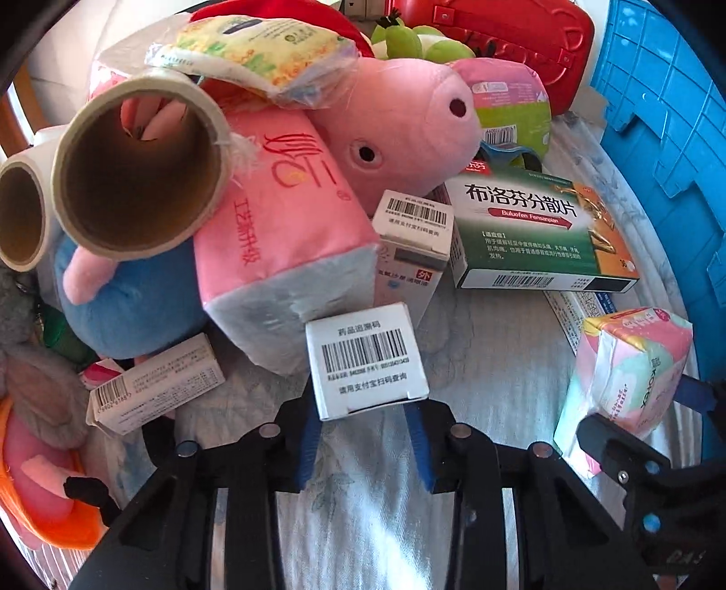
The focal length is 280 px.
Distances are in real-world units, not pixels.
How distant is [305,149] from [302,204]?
2.4 cm

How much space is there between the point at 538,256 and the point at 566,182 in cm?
9.1

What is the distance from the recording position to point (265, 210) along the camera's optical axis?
0.062 meters

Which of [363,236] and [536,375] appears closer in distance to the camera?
[363,236]

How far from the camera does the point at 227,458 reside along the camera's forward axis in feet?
0.219

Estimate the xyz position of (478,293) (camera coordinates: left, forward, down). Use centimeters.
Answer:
(-6.6, 15.0, -0.8)

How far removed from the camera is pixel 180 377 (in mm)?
103

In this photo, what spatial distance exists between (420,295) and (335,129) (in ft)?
0.255

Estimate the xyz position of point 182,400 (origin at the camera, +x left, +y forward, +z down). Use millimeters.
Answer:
(90, 113, 46)

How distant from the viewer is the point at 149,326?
0.278 ft

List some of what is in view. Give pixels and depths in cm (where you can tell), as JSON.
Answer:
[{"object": "red case", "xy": [499, 36]}, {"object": "barcode", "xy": [367, 358], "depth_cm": 7.2}, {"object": "pink tissue pack", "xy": [282, 218], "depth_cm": 6.2}, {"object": "pink pig plush", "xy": [389, 132], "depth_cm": 9.4}, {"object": "orange bowl", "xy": [46, 521]}]

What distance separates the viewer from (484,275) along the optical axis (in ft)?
0.388

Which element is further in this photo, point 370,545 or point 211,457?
point 370,545

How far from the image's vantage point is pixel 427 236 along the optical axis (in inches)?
3.69

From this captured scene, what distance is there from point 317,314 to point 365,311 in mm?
13

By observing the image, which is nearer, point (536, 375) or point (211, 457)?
point (211, 457)

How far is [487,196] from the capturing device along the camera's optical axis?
0.428 feet

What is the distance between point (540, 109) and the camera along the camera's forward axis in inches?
6.41
